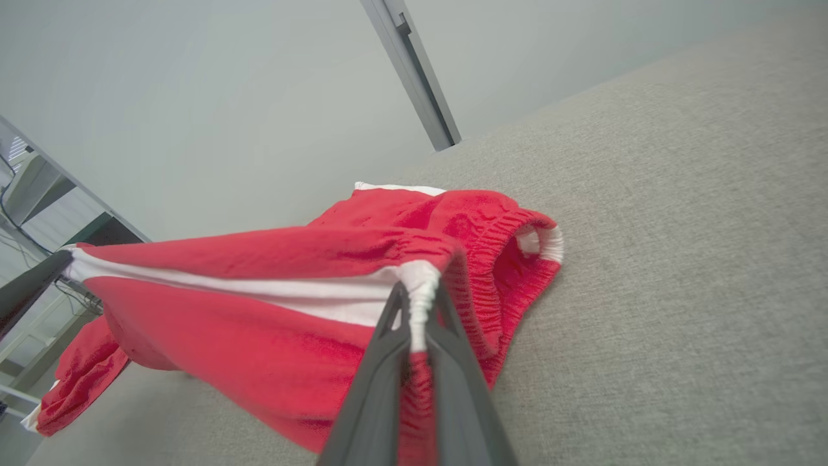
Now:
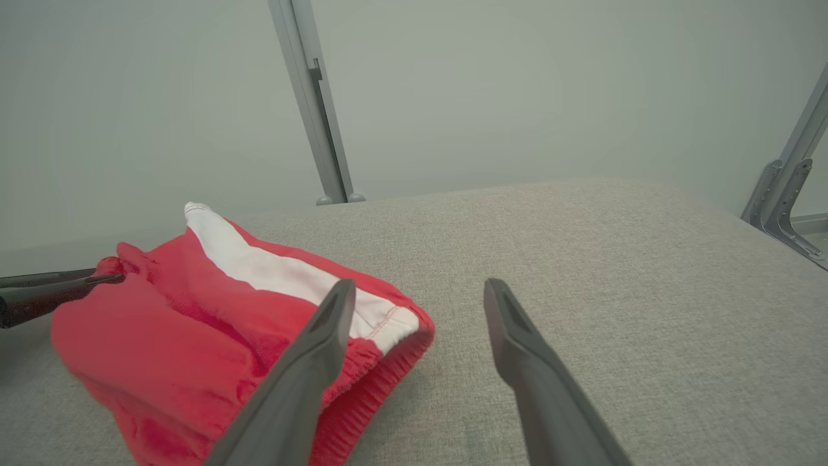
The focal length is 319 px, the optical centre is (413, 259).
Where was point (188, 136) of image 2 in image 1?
[311, 130]
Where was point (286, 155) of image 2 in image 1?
[393, 121]
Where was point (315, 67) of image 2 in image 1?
[403, 22]
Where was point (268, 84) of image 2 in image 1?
[364, 56]
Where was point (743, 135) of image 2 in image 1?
out of view
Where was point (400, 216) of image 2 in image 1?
[530, 129]
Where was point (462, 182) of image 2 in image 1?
[579, 90]
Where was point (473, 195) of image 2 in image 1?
[607, 85]
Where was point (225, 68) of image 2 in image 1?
[326, 56]
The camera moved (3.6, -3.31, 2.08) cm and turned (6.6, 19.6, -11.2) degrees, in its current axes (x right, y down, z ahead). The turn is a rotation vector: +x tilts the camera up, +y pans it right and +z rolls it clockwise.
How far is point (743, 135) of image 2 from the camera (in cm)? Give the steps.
Same point in image 1: out of view, so can't triangulate
Depth ≈ 64.5 cm
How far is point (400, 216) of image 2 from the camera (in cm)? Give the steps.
Same point in image 1: (530, 129)
Lens distortion: small
Without the rotation = (530, 129) rotated by (-6.6, -19.6, 11.2) degrees = (432, 190)
Shift in x = 432 - 400 = 32 px
Pixels from centre = 432 - 413 = 19 px
Depth = (focal length · move right - pixels from centre · move ahead) / shift = (319 · 3.6 - 19 · 2.08) / 32 = (1148.4 - 39.52) / 32 = 1108.88 / 32 = 34.7 cm
